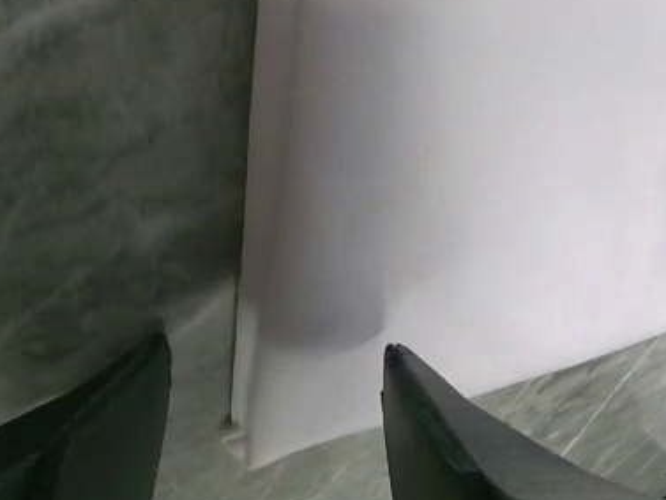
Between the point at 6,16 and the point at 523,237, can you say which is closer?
the point at 6,16

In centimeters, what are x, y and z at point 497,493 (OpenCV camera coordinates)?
(1.7, 2.5, 7.2)

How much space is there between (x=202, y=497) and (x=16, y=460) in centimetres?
12.0

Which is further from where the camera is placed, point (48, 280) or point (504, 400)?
point (504, 400)

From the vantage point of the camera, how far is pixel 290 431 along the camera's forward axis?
0.172 m

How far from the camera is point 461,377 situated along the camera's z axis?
0.192 meters

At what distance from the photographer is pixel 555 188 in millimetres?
171

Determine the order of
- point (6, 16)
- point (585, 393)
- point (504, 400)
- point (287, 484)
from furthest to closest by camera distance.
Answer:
point (585, 393) → point (504, 400) → point (287, 484) → point (6, 16)

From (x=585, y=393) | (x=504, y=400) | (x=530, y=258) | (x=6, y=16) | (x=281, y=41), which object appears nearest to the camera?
(x=6, y=16)

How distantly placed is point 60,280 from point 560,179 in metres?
0.117

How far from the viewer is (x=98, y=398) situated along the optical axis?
0.344 ft

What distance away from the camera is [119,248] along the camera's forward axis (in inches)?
5.06

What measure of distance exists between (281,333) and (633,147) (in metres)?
0.100

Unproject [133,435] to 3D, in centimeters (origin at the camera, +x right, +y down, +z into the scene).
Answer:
(-3.4, 3.2, 11.6)

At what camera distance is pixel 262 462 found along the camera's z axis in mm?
175

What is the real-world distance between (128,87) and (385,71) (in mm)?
48

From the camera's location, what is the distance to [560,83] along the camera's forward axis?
0.154 m

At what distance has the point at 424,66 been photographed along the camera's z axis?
13.4 centimetres

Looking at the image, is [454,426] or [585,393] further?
[585,393]

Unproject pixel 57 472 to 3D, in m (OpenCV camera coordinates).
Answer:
(-0.034, 0.027, 0.082)

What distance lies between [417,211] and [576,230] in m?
0.055

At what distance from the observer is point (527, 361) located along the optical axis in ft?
0.669
